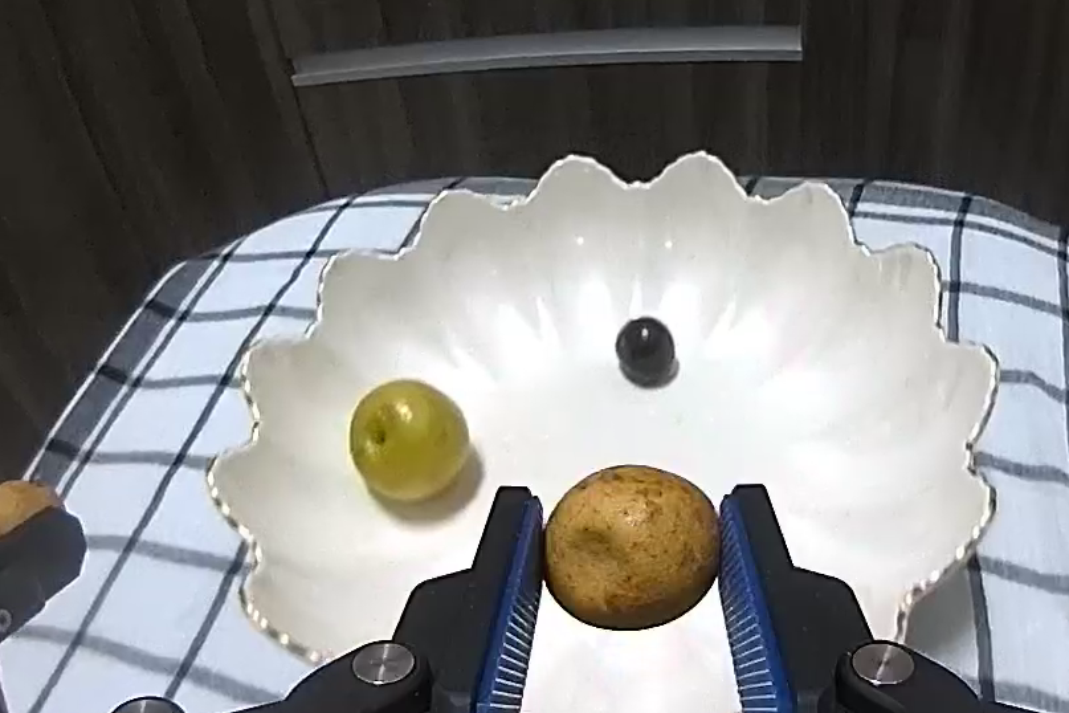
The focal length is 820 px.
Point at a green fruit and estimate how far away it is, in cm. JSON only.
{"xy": [409, 440], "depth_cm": 29.9}
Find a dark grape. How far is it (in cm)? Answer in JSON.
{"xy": [645, 351], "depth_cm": 35.5}
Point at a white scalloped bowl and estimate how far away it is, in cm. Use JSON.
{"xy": [817, 424], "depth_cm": 33.1}
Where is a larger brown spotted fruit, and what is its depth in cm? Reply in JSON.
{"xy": [635, 546], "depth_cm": 10.6}
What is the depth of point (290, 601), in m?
0.238
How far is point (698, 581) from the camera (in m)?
0.108
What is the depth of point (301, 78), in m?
0.897
